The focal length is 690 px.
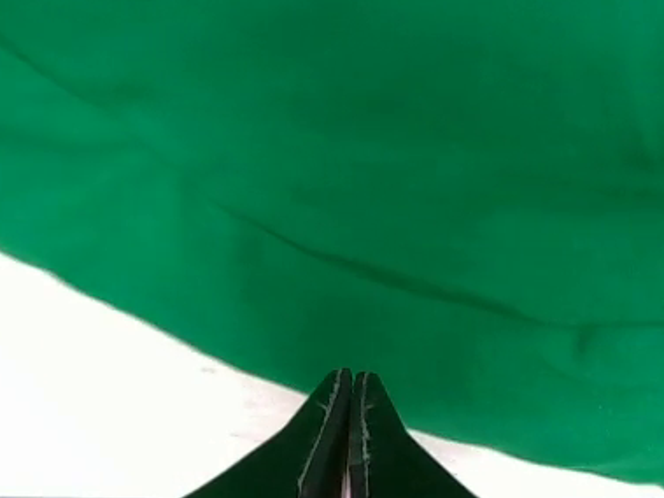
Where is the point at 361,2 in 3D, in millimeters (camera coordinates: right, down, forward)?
(7, -58, 167)

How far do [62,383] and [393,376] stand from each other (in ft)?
0.349

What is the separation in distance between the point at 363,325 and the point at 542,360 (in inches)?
1.97

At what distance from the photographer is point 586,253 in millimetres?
174

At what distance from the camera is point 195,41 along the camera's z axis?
0.177 metres

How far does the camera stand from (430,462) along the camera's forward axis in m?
0.094

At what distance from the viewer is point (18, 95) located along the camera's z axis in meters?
0.185

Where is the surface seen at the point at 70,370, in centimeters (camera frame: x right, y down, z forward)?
(-8.1, 3.8, 21.7)

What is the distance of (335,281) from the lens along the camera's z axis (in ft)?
0.628

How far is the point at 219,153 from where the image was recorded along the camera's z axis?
0.602ft

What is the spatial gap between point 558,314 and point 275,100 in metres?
0.092

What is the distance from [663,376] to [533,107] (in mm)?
79

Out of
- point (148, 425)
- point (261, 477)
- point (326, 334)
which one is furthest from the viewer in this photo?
point (148, 425)

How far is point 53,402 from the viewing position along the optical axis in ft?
0.728

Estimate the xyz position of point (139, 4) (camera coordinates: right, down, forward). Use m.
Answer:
(-0.046, -0.059, 0.176)

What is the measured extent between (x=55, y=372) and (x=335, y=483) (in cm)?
15.1

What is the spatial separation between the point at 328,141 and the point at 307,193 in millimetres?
15

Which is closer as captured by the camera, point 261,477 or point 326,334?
point 261,477

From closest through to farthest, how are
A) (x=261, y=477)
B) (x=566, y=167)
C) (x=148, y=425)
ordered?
(x=261, y=477)
(x=566, y=167)
(x=148, y=425)

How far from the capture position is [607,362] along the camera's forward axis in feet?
0.582

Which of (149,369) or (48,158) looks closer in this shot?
(48,158)

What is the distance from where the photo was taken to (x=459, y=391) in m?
0.186
